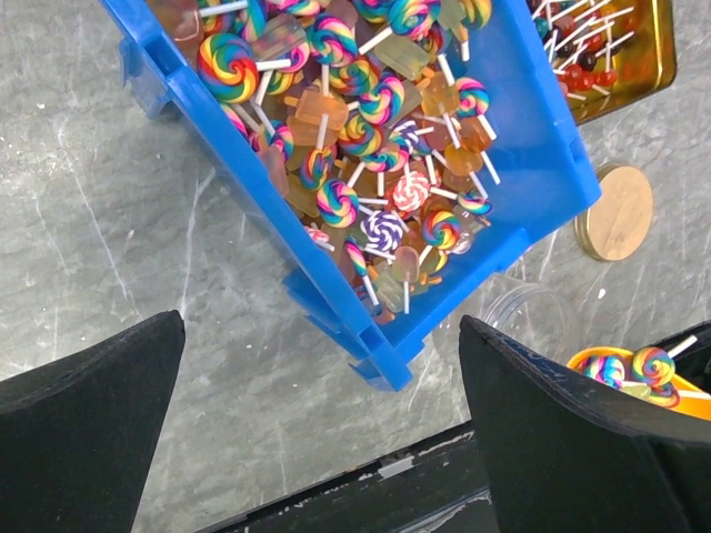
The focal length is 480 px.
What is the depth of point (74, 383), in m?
0.089
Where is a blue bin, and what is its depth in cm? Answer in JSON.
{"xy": [547, 189], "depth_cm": 26.7}
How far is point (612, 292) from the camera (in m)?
0.441
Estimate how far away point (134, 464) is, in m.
0.116
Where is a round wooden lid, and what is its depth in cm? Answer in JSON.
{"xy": [612, 227], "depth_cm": 40.9}
